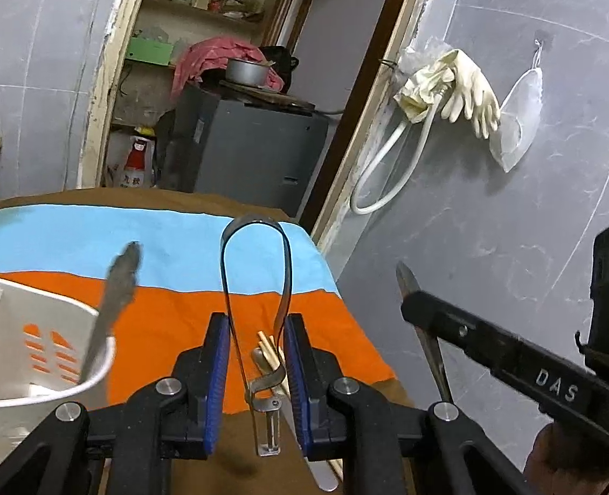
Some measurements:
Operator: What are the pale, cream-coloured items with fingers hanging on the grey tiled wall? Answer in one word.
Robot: Gloves
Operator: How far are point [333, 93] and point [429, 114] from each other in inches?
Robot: 27.1 inches
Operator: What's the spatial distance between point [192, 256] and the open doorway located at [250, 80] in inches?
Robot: roughly 45.7 inches
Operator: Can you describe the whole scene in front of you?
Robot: My gripper is holding a pair of metal tongs above a table covered with a brown, light blue and orange cloth, with a white plastic basket on the left and some utensils lying on the cloth. Behind the table, an opening with a worn frame shows a dark grey cabinet with a metal pot and a reddish cloth on top. The walls are grey tile, and a white hose and some gloves hang on the right.
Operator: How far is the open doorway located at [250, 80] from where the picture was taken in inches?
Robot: Around 51.1 inches.
